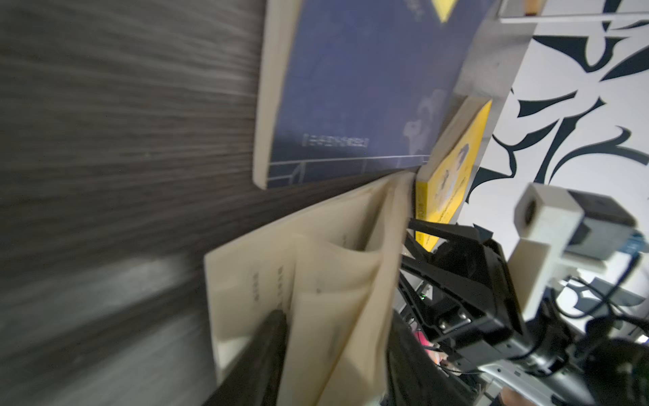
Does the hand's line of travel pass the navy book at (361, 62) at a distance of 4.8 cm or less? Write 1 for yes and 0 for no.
0
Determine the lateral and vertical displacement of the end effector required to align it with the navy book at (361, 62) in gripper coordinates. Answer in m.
Right by 0.013 m, up by 0.091 m
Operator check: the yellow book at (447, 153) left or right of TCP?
Right
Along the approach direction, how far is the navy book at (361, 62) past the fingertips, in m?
0.041 m
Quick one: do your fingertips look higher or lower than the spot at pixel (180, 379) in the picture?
Higher
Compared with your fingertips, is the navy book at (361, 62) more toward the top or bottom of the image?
Top
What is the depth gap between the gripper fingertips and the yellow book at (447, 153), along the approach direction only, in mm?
172 mm
